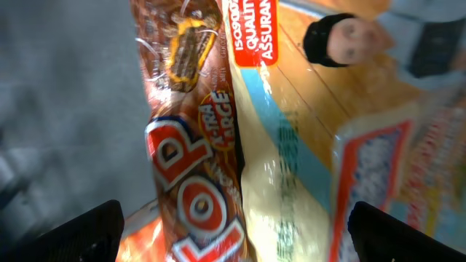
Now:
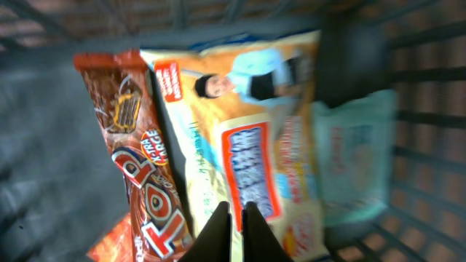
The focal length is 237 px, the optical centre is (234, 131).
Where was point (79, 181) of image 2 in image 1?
[92, 158]
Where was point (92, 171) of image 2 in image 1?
[109, 146]
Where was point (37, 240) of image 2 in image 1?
[44, 221]
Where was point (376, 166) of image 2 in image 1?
out of view
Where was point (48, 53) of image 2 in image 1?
out of view
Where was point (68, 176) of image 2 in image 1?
[78, 149]
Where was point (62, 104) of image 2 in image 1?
[62, 38]
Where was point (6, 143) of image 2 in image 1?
out of view
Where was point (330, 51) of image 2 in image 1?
out of view
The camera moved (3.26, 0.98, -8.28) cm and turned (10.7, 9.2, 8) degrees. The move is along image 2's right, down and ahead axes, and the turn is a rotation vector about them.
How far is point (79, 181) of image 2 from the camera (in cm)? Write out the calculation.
Match in image 1: (92, 158)
Lens distortion: small
Corrected for the turn = (92, 158) rotated by (-10.7, -9.2, -8) degrees = (34, 237)
Disparity in y = 237 - 181 = 56 px
Pixels from centre = 237 - 131 = 106 px
Depth = (focal length * move down - pixels from centre * move ahead) / disparity = (237 * 0.98 - 106 * (-8.28)) / 56 = (232.26 - (-877.68)) / 56 = 1109.94 / 56 = 19.8 cm
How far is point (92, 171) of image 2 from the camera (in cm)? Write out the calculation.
Match in image 1: (109, 146)
Lens distortion: small
Corrected for the turn = (109, 146) rotated by (-10.7, -9.2, -8) degrees = (56, 219)
Disparity in y = 219 - 171 = 48 px
Pixels from centre = 219 - 131 = 88 px
Depth = (focal length * move down - pixels from centre * move ahead) / disparity = (237 * 0.98 - 88 * (-8.28)) / 48 = (232.26 - (-728.64)) / 48 = 960.9 / 48 = 20.0 cm
